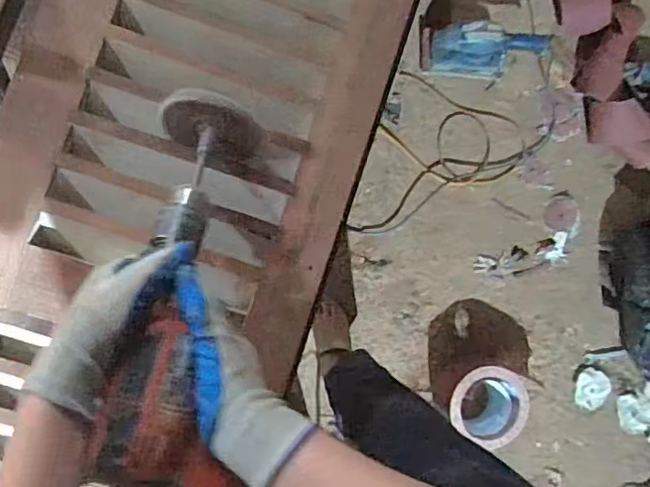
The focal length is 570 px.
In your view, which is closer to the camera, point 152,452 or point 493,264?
point 152,452

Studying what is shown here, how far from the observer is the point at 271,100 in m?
0.55

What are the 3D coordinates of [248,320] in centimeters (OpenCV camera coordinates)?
(-7.1, 7.2, 52.8)

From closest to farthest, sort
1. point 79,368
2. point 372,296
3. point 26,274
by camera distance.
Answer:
point 79,368 < point 26,274 < point 372,296

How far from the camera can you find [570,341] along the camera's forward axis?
136.0 centimetres

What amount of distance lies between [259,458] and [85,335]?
0.14 meters

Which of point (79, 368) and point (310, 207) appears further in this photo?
point (310, 207)

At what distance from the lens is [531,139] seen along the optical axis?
1375 millimetres

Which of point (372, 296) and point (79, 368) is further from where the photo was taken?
point (372, 296)

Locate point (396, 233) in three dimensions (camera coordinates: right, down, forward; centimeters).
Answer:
(16.3, -2.3, 130.8)

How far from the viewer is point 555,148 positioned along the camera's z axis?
137.0 cm

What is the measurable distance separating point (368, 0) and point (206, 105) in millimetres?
192

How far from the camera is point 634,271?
1.27m

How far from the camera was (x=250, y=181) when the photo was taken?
21.06 inches

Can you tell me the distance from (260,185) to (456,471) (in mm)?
340

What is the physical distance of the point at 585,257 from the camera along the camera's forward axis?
1.37 m

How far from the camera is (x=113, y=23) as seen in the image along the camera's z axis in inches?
20.83

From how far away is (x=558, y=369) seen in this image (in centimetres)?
134.9

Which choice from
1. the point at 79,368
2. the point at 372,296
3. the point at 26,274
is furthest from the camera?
the point at 372,296

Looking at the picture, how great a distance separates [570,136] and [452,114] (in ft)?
0.95

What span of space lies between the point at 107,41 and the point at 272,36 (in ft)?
0.51

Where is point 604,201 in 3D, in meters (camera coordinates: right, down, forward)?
(0.668, -0.100, 1.379)

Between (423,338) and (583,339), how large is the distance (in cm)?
38.5
